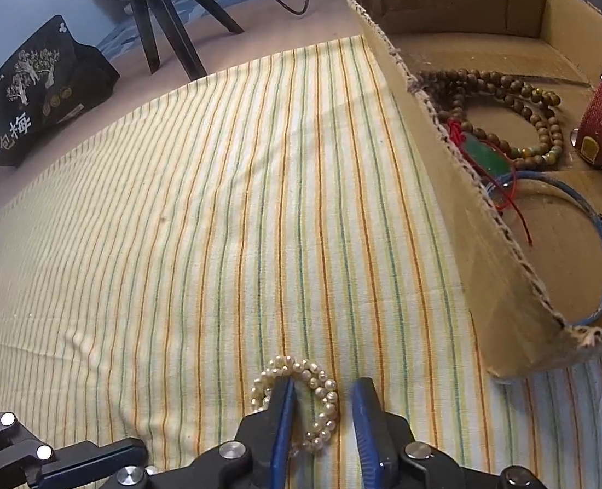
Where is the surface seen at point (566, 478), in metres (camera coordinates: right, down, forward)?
(0.095, 0.078, 0.069)

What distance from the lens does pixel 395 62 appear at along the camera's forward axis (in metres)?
0.101

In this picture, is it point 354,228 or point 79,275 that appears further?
point 79,275

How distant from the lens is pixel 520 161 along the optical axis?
5.08 inches

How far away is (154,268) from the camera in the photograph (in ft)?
0.533

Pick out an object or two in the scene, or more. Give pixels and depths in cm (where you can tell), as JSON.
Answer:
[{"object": "cardboard box", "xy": [505, 268], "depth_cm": 6.1}, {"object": "black packet", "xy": [35, 92]}, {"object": "pearl necklace", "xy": [315, 398]}, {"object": "blue bangle", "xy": [598, 268]}]

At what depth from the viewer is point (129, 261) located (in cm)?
17.1

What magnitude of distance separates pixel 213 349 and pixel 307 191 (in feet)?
0.274

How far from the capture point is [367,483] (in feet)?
0.225

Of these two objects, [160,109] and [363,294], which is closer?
[363,294]

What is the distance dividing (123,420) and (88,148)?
26.2cm

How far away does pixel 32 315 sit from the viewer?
17.9 centimetres

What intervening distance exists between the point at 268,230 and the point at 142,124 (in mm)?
187

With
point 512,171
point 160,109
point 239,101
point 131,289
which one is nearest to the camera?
point 512,171

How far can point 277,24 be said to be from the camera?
31.2cm

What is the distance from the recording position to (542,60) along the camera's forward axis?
0.571ft

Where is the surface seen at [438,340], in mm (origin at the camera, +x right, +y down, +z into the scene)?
(50, 33, 111)

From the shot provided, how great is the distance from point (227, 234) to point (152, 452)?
10.7 centimetres
